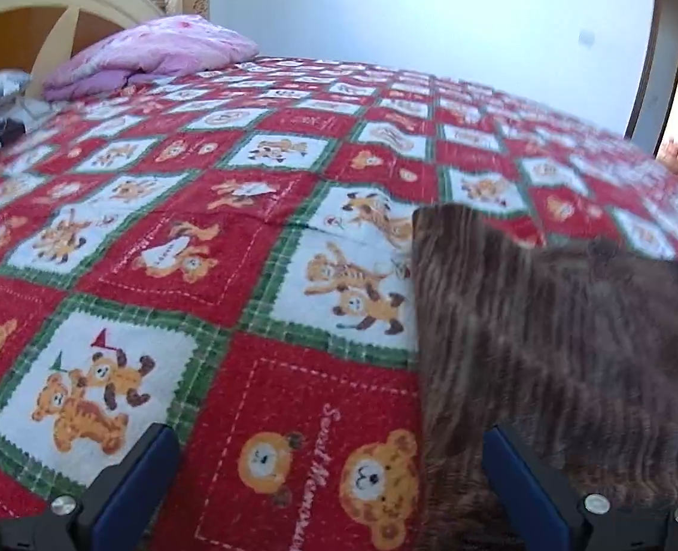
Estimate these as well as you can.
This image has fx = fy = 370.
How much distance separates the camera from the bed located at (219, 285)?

Relative to the camera, the bed located at (219, 285) sits at a depth of 16.3 cm.

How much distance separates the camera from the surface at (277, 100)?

Relative to the camera, the surface at (277, 100) sits at a depth of 47.3 cm.

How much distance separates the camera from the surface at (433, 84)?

Relative to the camera, the surface at (433, 84) sits at a depth of 82.5 cm.

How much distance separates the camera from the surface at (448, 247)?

Relative to the camera, the surface at (448, 247) sits at a depth of 17.6 cm.

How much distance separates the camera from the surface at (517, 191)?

Relative to the camera, the surface at (517, 191) sits at a depth of 30.9 cm.

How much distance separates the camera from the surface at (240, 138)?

Relative to the camera, the surface at (240, 138) sits at a depth of 33.9 cm.

